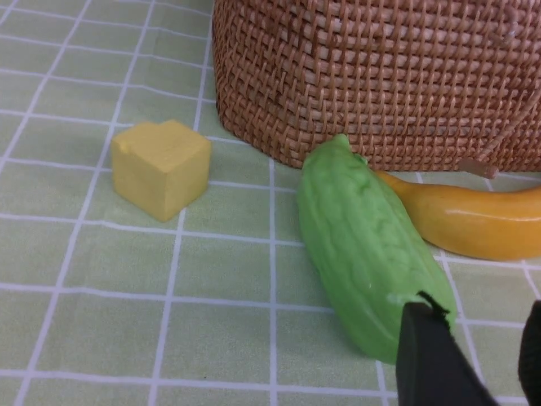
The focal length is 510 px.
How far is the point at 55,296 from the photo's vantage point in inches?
8.75

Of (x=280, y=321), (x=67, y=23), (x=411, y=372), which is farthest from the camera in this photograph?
(x=67, y=23)

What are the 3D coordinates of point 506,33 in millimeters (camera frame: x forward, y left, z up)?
(257, -119, 86)

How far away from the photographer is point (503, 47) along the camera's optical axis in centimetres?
26.5

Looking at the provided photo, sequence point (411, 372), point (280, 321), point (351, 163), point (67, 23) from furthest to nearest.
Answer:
point (67, 23) > point (351, 163) > point (280, 321) > point (411, 372)

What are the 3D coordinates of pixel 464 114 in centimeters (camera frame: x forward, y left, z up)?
(29.2, -11.2, 5.1)

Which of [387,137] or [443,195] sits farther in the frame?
[387,137]

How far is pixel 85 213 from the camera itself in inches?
10.10

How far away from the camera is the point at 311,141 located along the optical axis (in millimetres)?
290

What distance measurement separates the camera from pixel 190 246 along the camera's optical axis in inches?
9.97

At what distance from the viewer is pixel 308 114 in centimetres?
27.7

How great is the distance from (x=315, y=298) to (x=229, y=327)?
1.76 inches

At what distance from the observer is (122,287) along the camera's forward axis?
231 mm

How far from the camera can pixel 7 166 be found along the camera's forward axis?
0.883 ft

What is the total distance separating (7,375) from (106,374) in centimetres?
3.6

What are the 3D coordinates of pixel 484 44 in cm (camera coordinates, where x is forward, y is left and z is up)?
(26.1, -11.0, 8.2)

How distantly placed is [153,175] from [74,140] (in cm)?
7.8

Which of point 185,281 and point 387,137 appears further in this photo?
point 387,137

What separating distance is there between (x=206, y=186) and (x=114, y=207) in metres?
0.049

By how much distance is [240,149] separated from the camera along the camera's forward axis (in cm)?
31.0

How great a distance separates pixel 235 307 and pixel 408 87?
0.484 feet

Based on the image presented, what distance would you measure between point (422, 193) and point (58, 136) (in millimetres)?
205
